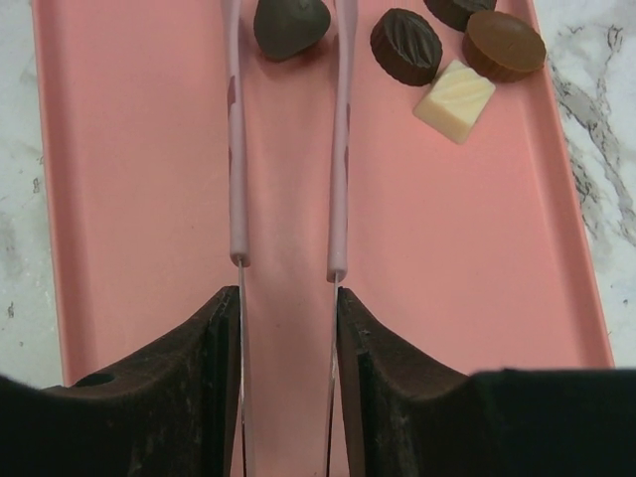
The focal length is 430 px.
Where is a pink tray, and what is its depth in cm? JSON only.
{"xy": [470, 265], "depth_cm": 19.1}
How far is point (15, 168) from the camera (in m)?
0.186
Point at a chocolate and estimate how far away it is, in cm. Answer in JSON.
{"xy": [405, 44], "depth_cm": 18.9}
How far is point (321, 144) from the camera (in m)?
0.194
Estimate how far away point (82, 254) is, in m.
0.181
